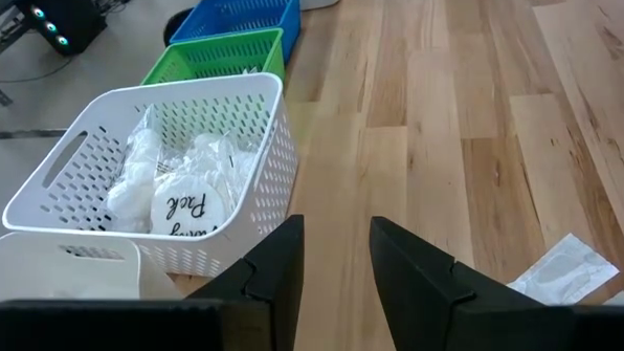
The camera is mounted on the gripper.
In this photo, of the surface at (193, 223) and the surface at (266, 285), the more distant one is the surface at (193, 223).
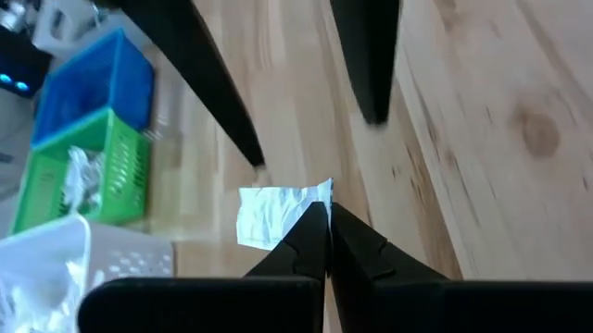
In this photo, of the surface at (160, 303) and the surface at (360, 267), the more distant one is the surface at (360, 267).
